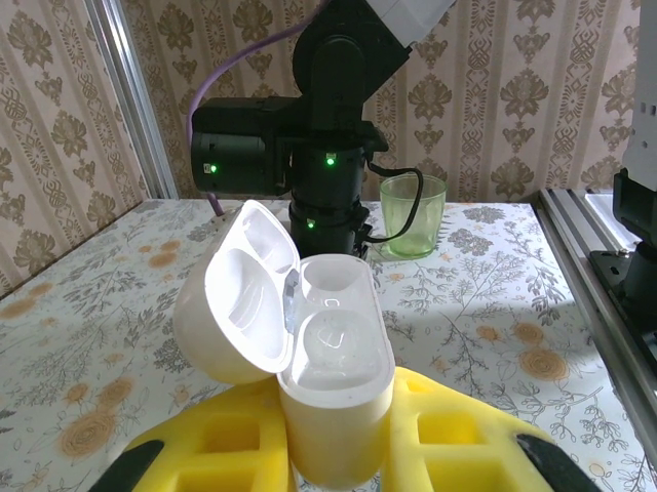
In the comparison between pixel column 156, row 239 and the white charging case at column 330, row 354, the closer to the camera is the white charging case at column 330, row 354.
A string stretched from pixel column 588, row 383 to the white charging case at column 330, row 354 would measure 353 millimeters.
Pixel column 49, row 186 is farther from the camera than pixel column 341, row 189 by 309 millimeters.
Along the viewing axis, pixel column 462, row 364 lies beyond pixel column 502, row 429 by 303 millimeters.
From pixel column 502, row 429 to pixel column 219, row 339 it is 49 millimeters.
A string stretched from pixel column 341, row 189 to pixel column 462, row 364 would measure 202 millimeters.
